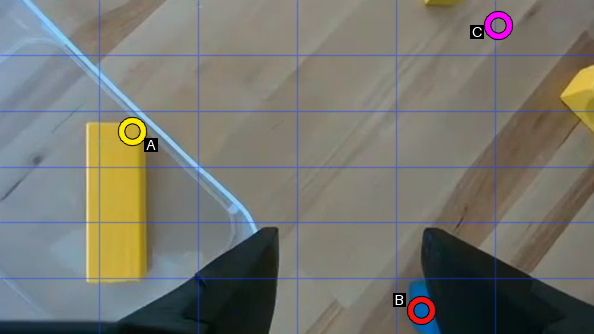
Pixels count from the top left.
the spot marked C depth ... 0.283 m.
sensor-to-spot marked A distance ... 0.229 m.
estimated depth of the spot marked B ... 0.252 m.
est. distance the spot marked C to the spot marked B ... 0.214 m.
